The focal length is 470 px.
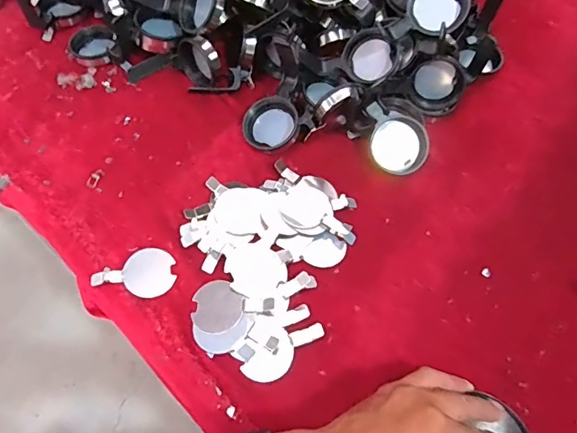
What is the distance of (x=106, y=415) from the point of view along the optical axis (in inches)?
39.96

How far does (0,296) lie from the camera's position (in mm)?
1114

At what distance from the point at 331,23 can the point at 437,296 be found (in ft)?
1.190

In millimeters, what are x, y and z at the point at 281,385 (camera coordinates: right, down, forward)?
(-7, 155, 445)

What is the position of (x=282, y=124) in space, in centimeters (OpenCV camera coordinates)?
(-0.8, -11.4, 57.4)

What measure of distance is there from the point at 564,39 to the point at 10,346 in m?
1.246

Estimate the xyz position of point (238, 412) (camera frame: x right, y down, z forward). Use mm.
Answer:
(-45, 173, 428)

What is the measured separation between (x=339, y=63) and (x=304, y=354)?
352 millimetres

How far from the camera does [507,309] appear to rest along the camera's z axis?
498 mm

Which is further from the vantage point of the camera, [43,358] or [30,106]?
[43,358]

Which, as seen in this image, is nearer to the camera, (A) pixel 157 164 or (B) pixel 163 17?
(A) pixel 157 164

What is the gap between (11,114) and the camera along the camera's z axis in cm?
56.5

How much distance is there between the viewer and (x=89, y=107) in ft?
1.917

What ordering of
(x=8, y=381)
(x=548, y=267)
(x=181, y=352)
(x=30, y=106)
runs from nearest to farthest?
1. (x=181, y=352)
2. (x=548, y=267)
3. (x=30, y=106)
4. (x=8, y=381)

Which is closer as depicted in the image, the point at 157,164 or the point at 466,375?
the point at 466,375

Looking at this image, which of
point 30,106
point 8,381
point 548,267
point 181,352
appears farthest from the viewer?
point 8,381

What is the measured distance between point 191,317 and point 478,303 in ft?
0.964

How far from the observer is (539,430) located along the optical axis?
43.9 cm

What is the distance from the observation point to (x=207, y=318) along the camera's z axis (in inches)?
18.37

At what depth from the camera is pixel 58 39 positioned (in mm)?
634

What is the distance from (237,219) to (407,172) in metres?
0.213

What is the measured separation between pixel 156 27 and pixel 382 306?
0.450m

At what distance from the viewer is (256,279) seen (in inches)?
18.93
